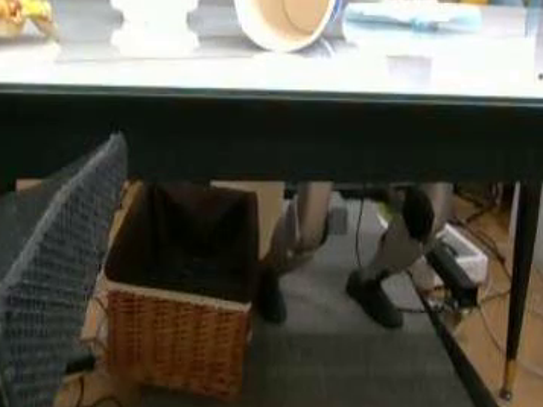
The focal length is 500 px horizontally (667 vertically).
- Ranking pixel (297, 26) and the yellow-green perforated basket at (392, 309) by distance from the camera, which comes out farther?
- No yellow-green perforated basket in view, so I can't say.
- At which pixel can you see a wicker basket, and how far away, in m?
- (177, 310), 1.050 m
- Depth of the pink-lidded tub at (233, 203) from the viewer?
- I don't see a pink-lidded tub.
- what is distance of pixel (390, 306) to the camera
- about 1.359 m
